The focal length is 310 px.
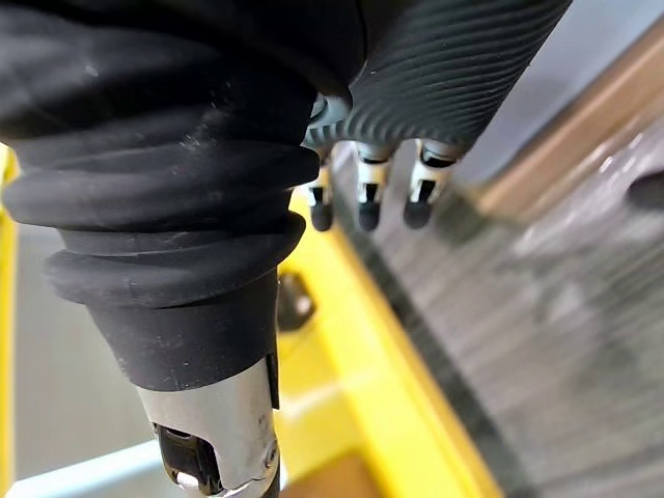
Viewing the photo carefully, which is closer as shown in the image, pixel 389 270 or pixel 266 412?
pixel 266 412

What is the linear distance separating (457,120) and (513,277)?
574 mm

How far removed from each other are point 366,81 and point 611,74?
43.9 cm

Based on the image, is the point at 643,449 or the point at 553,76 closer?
the point at 553,76

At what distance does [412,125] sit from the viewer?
0.098m

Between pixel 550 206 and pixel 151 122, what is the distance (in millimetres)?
645

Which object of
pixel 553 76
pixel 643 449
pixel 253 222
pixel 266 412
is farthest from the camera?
pixel 643 449

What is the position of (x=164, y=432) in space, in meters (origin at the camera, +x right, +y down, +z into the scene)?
(-0.037, 0.040, 0.073)

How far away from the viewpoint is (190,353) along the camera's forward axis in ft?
0.214

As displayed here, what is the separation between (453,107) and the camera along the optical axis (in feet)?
0.292

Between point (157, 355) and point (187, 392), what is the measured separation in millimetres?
12

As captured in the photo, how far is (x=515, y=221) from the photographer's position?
1.889ft

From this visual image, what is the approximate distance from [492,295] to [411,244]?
0.668 ft

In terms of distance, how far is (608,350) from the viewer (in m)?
0.480

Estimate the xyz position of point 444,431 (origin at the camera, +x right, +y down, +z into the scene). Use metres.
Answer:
(0.202, 0.283, 0.527)

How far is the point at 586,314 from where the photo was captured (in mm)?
499

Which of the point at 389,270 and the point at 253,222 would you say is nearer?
the point at 253,222

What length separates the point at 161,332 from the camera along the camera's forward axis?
0.203 feet

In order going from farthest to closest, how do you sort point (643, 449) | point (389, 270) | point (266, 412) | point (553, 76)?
1. point (389, 270)
2. point (643, 449)
3. point (553, 76)
4. point (266, 412)

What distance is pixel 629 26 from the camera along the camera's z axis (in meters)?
0.299

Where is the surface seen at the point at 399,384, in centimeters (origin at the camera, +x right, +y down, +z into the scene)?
(12.6, 20.3, 52.3)

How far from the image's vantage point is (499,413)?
590mm

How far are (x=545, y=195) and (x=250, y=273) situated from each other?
2.056 feet
